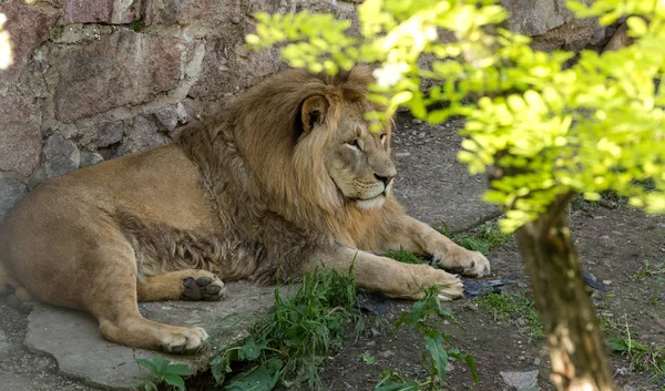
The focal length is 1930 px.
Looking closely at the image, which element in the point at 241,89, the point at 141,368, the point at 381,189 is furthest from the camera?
the point at 241,89

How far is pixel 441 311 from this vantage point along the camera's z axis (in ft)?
26.7

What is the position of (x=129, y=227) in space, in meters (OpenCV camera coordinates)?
(-0.97, 0.15, 9.14)

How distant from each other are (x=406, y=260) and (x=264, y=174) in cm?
101

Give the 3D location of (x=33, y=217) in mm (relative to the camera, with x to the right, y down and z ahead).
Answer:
(-1374, 102, 8859)

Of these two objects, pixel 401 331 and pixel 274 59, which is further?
pixel 274 59

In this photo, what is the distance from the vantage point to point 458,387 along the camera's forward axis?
26.2 ft

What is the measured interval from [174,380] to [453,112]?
3.58 m

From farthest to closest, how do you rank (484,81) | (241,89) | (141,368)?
(241,89)
(141,368)
(484,81)

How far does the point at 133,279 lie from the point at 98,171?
1066mm

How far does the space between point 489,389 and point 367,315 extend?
1212mm

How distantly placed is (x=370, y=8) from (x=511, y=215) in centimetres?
67

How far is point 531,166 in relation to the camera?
416cm

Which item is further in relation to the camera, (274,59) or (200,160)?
(274,59)

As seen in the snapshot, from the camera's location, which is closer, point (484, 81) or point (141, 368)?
point (484, 81)

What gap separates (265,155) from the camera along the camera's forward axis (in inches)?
376

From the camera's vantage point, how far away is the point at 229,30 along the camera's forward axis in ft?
35.8

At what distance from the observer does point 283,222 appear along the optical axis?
9555 millimetres

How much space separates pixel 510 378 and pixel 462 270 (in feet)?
5.93

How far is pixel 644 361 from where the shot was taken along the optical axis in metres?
8.13

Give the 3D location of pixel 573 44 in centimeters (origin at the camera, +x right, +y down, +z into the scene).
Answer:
(183, -114, 1462)

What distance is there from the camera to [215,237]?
9500mm

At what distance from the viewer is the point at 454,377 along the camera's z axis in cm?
815
